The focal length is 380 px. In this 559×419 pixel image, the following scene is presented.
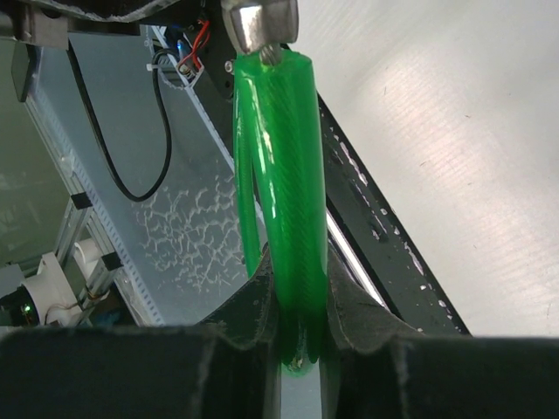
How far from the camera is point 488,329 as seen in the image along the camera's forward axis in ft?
0.826

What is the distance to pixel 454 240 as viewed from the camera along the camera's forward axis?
0.252m

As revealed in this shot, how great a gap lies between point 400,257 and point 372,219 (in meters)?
0.037

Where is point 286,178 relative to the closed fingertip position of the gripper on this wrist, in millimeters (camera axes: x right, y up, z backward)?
(-8, 22, 83)

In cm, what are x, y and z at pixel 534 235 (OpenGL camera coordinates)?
(15.5, -1.6, -21.6)

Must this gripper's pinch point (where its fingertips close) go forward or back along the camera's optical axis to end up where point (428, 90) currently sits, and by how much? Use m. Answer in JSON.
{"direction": "forward", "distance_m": 0.088}

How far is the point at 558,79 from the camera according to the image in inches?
7.40

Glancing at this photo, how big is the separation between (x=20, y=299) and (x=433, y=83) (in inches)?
35.77

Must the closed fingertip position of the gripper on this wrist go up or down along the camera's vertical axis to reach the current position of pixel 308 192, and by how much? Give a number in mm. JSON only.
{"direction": "up", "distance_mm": 20}

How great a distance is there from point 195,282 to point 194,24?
312 mm

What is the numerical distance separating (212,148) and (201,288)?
7.82 inches

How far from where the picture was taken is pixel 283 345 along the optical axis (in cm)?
9.0

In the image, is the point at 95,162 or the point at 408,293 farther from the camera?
the point at 95,162

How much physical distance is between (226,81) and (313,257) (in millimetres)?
310

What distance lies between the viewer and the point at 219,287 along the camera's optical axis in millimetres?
470

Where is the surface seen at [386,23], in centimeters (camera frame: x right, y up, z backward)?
(7.1, 12.4, -24.4)

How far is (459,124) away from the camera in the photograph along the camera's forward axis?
0.751 ft

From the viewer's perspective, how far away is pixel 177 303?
565 millimetres

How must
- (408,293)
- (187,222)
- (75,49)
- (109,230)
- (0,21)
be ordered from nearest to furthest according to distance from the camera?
(0,21)
(408,293)
(187,222)
(75,49)
(109,230)

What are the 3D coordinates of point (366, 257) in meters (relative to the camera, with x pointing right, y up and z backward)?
(0.072, -0.039, -0.306)

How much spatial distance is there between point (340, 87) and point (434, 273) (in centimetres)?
15.6

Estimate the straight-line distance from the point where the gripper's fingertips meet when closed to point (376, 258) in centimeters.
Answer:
16.7

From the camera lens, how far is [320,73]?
0.955 feet

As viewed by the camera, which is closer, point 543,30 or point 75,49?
point 543,30

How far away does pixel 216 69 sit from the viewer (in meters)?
0.359

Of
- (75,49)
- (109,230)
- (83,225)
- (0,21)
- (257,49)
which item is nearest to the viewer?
(257,49)

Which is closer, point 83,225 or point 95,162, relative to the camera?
point 95,162
